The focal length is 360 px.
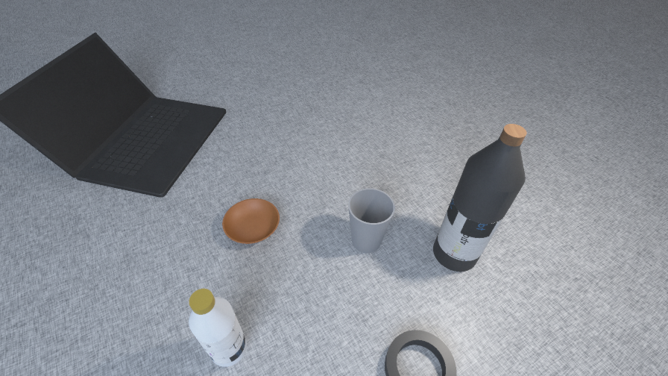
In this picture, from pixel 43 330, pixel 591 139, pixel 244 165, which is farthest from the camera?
pixel 591 139

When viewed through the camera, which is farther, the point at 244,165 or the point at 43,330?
the point at 244,165

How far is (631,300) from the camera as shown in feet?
2.192

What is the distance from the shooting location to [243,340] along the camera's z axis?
22.65 inches

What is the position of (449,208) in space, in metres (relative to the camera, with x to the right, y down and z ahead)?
(0.203, 0.036, 0.634)

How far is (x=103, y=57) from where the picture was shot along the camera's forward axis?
94.1 cm

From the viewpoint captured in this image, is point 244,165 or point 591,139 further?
point 591,139

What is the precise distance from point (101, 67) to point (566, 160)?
1.214 m

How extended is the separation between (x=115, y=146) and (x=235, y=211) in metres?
0.393

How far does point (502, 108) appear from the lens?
106.5 centimetres

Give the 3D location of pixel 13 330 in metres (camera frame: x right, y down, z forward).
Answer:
(-0.539, 0.240, 0.610)

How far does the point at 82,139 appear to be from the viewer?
0.861 meters

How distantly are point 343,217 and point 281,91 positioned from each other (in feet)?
1.680

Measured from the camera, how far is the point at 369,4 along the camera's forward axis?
1.562 m

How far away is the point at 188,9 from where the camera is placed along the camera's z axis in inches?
58.68

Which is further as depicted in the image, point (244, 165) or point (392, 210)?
point (244, 165)

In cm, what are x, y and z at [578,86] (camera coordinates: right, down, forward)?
(77.8, -32.4, 115.5)

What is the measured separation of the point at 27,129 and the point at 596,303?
3.896 feet

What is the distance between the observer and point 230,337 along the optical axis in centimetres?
51.9

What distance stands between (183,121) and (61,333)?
0.562 meters

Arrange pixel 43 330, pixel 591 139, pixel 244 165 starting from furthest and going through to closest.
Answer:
pixel 591 139
pixel 244 165
pixel 43 330

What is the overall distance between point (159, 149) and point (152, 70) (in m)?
0.419

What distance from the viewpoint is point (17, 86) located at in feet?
2.532
